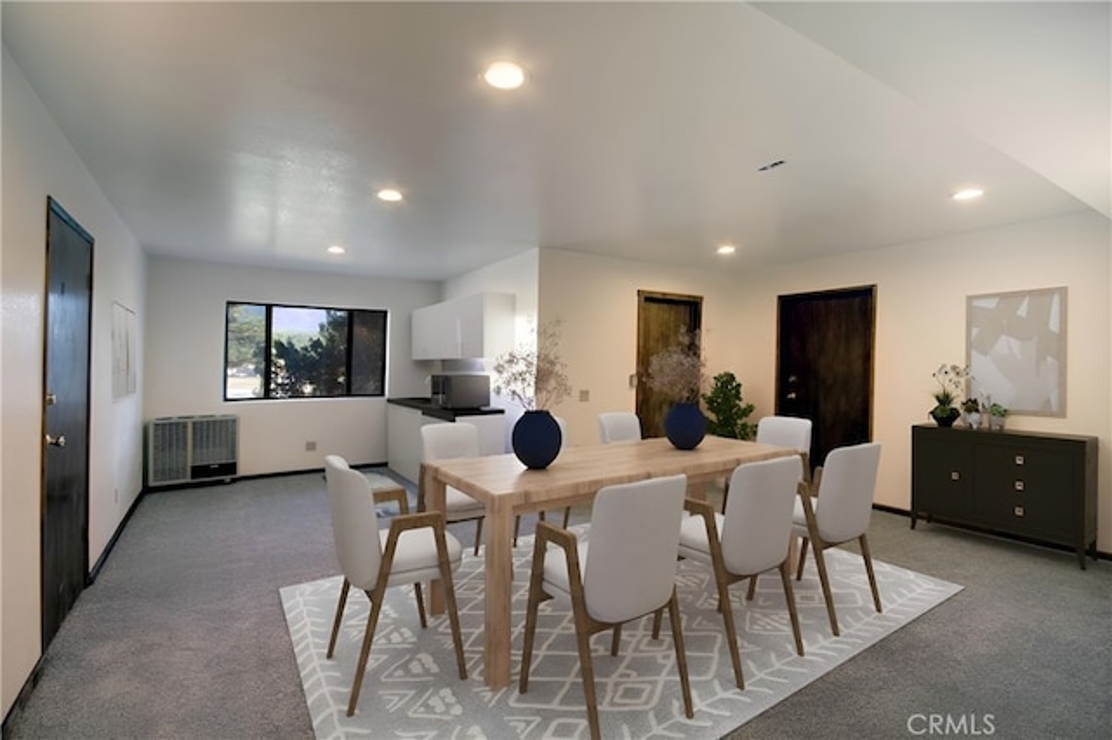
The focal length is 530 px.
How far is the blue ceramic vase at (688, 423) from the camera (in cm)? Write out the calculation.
Edge pixels: (685, 402), (685, 450)
Real size ~ 29.8 cm
Apparent size = 450 - 402 = 48 px
Distance = focal length * real size / apparent size = 530 * 29.8 / 48 = 329.0 cm
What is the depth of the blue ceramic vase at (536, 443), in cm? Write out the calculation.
Edge pixels: (536, 409), (536, 470)
Real size ~ 29.7 cm
Apparent size = 470 - 409 = 61 px
Distance = focal length * real size / apparent size = 530 * 29.7 / 61 = 258.0 cm
